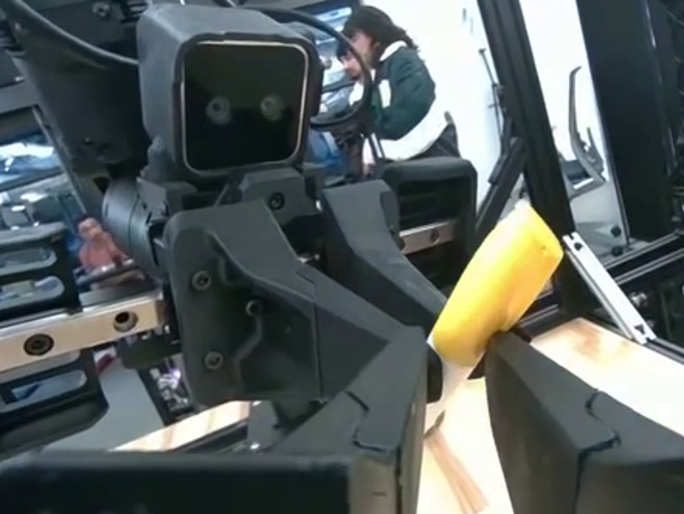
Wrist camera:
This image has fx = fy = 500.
Query: tool tip to the yellow-capped marker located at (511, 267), distance please
(in m)
Result: 0.027 m
